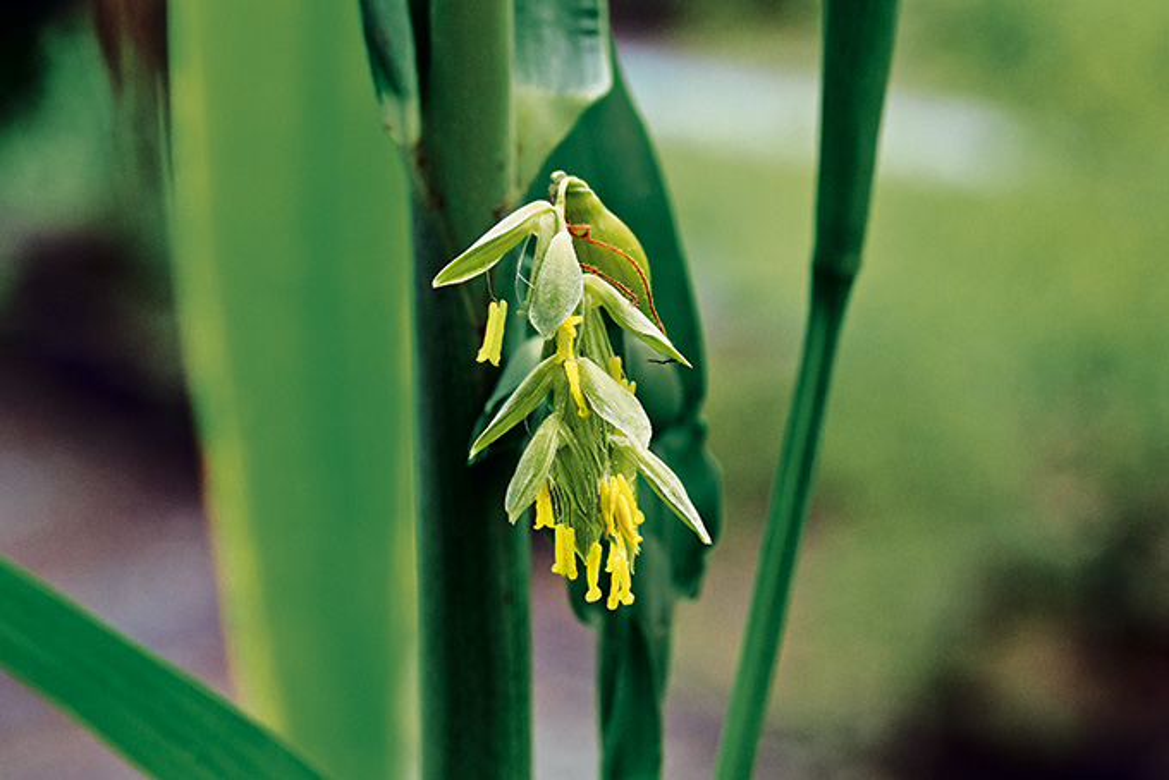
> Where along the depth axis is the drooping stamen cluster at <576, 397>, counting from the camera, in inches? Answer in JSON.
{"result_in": 4.0}
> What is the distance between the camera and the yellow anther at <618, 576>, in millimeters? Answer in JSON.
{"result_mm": 103}
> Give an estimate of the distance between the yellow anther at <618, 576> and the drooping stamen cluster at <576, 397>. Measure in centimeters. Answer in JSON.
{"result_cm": 1.1}
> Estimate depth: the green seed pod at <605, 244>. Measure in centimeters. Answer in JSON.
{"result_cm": 10.8}
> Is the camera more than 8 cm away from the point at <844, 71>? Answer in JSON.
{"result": true}
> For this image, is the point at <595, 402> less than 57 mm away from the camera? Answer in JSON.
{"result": false}
